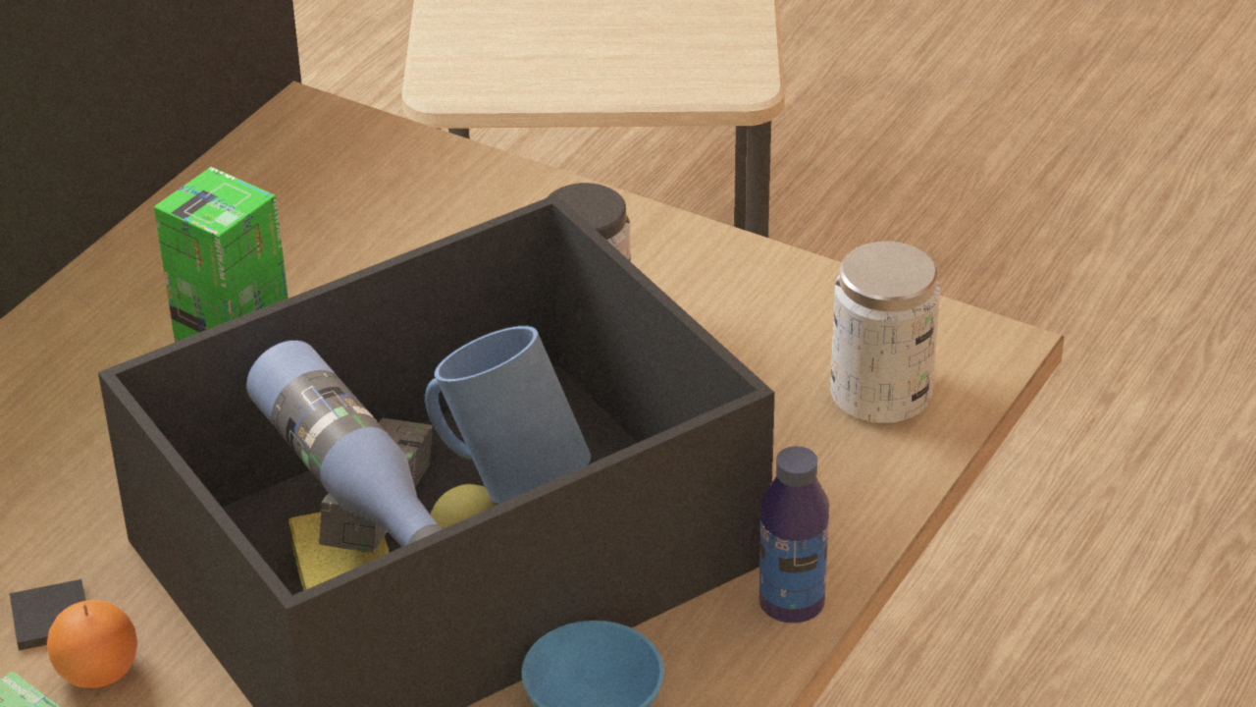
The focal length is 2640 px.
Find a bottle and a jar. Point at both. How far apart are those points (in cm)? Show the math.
Bottle: pixel (339, 440), depth ≈ 190.6 cm
Jar: pixel (884, 332), depth ≈ 209.2 cm
Gap across the image ≈ 41.9 cm
Depth gap = 209.2 − 190.6 = 18.6 cm
Straight-line distance = √(gap across the image² + depth gap²) = √(41.9² + 18.6²) = 45.8 cm
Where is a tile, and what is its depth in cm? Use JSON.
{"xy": [41, 611], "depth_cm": 199.0}
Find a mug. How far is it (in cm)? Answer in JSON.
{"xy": [507, 412], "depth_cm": 194.3}
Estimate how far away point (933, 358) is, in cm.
214.4
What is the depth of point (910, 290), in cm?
208.3
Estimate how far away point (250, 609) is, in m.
1.83
